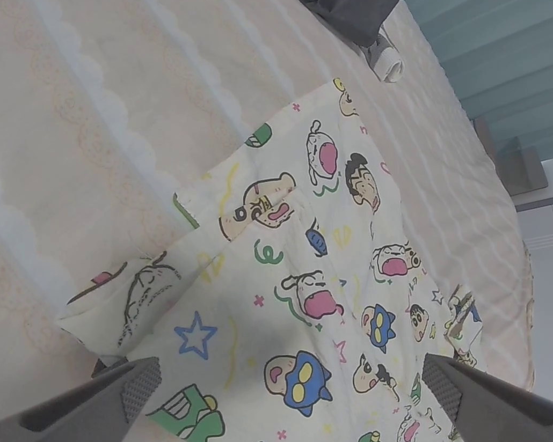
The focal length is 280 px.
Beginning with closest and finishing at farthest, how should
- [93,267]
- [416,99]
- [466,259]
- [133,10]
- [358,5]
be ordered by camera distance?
[93,267] < [133,10] < [358,5] < [466,259] < [416,99]

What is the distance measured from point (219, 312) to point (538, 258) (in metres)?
1.244

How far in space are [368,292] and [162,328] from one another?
0.627 feet

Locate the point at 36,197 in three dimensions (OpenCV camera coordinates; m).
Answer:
(-0.117, -0.012, 0.111)

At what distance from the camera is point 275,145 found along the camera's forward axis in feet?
0.688

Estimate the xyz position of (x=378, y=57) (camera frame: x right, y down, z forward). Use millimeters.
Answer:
(155, -253, 375)

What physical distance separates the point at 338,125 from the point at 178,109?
153 mm

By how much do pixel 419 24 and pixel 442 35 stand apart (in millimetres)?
117

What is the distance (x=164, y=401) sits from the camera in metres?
0.121

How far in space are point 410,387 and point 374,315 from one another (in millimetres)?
100

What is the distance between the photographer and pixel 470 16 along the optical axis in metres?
0.876

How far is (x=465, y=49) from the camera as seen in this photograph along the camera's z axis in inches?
39.14

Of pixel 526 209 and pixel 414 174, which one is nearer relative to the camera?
pixel 414 174

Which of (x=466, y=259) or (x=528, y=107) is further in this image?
(x=528, y=107)

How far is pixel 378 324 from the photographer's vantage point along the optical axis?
26.0 cm

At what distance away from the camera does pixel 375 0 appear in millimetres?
305

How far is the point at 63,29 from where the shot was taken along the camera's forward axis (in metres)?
0.126

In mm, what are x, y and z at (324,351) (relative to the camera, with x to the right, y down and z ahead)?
(32, 89, 177)

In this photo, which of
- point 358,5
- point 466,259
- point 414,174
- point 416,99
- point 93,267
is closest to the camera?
point 93,267

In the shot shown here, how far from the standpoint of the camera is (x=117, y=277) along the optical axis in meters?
0.120

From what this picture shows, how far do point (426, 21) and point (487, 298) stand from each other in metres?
1.218

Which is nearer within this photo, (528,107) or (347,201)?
(347,201)

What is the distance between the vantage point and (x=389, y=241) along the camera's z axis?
27.2 centimetres
